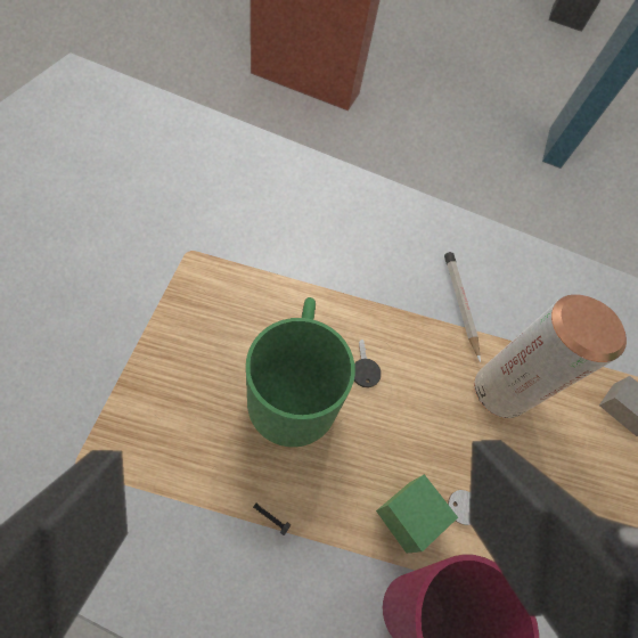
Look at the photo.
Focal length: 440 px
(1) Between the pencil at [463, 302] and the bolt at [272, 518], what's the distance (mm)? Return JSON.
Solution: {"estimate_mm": 274}
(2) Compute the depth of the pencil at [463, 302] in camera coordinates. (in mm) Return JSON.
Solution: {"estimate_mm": 452}
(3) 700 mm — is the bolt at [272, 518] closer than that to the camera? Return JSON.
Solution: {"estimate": true}
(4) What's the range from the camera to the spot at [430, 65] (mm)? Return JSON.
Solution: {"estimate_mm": 2284}
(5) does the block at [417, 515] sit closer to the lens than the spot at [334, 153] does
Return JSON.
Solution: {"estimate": true}
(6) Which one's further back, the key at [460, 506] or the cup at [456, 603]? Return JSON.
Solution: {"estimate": "key"}
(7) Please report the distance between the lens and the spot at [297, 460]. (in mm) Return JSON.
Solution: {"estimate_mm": 363}
